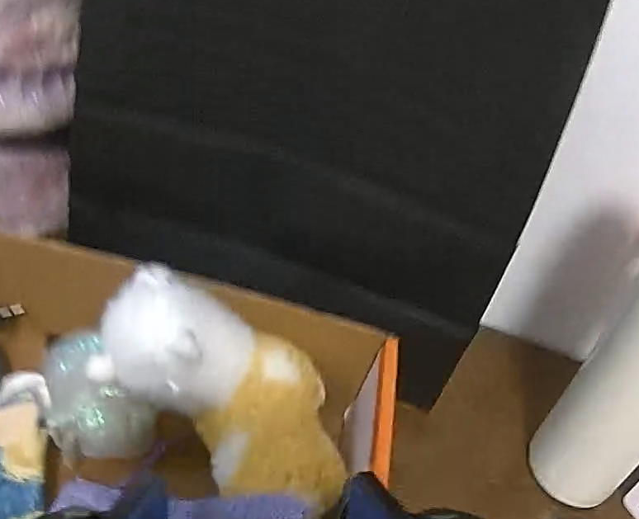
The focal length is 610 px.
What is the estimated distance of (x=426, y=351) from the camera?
341mm

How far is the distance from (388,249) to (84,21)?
20.1 centimetres

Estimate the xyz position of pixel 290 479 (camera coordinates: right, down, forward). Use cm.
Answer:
(-1.1, 8.9, 23.8)

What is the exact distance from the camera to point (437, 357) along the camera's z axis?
0.340 m

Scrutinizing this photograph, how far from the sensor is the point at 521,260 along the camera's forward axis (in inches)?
16.67

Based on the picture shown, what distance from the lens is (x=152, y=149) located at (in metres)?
0.326

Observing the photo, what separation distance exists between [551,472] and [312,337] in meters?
0.162

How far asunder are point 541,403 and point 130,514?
346 millimetres

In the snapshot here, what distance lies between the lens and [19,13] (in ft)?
0.985

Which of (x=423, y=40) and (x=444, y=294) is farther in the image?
(x=444, y=294)

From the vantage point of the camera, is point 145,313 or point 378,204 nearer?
point 145,313

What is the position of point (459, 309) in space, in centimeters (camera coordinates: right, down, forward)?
(7.5, 2.6, 32.1)

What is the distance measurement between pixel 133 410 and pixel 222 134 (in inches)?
5.81

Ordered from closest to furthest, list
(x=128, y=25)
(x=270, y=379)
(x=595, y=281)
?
(x=270, y=379) → (x=128, y=25) → (x=595, y=281)

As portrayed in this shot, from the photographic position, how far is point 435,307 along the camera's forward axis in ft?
1.071

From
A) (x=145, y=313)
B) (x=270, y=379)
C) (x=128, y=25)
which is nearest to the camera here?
(x=145, y=313)

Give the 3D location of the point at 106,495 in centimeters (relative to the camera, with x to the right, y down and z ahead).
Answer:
(-9.5, 10.5, 24.9)

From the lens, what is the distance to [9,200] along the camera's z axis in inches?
14.99

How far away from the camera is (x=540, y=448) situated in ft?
1.097

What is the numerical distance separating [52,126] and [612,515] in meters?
0.420

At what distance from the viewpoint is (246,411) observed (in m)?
0.257

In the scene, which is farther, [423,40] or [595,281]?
[595,281]

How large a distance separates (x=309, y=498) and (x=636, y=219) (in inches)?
11.57
